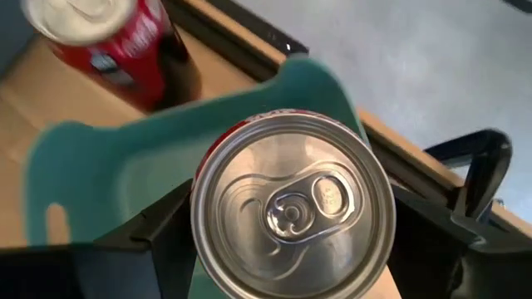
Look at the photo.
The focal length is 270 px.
(1) Are my finger tips less than 2 centimetres off from the red soda can at (290, 207)?
Solution: No.
